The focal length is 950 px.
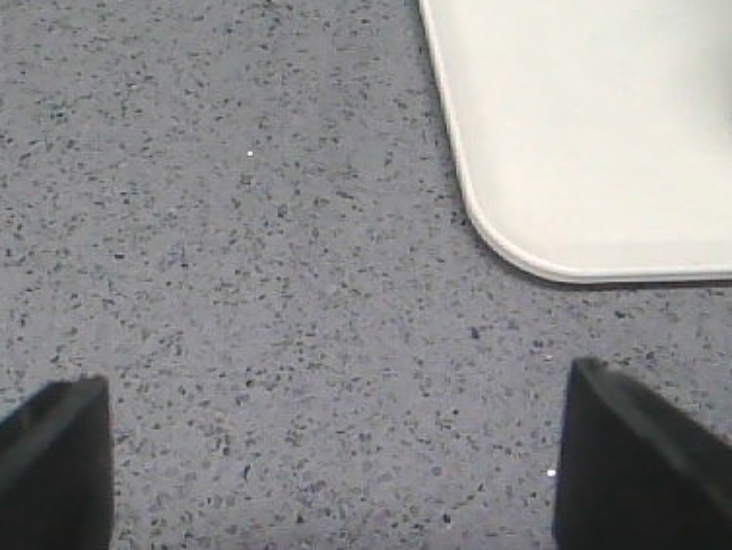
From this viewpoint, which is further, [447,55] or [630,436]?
[447,55]

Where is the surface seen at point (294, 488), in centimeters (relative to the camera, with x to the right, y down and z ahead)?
(-2.0, 5.9, 27.0)

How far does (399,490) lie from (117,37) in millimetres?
197

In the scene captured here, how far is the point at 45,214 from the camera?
0.305m

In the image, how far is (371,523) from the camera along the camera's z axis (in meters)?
0.268

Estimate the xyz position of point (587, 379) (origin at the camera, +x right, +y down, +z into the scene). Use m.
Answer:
(0.025, 0.012, 0.108)

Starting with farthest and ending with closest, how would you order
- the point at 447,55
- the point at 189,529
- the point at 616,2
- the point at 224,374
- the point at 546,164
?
1. the point at 616,2
2. the point at 447,55
3. the point at 546,164
4. the point at 224,374
5. the point at 189,529

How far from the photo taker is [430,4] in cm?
36.5

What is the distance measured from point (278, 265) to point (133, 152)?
0.067m

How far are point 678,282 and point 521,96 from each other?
9.1 cm

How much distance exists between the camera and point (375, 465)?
27.7 centimetres

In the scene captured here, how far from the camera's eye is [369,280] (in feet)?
1.015

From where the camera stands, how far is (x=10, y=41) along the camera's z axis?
1.125 ft

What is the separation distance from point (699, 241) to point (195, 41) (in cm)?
19.7

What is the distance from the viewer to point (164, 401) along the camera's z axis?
27.8 centimetres

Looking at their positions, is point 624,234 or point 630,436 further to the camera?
point 624,234

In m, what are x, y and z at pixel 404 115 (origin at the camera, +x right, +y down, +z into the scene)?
(0.014, -0.059, 0.350)

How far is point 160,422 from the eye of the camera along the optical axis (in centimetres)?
27.4

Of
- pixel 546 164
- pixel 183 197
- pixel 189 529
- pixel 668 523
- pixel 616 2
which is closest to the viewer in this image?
pixel 668 523

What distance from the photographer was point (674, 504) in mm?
89

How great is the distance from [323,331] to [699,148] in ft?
0.539

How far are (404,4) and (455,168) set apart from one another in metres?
0.085

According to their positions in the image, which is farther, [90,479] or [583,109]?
[583,109]
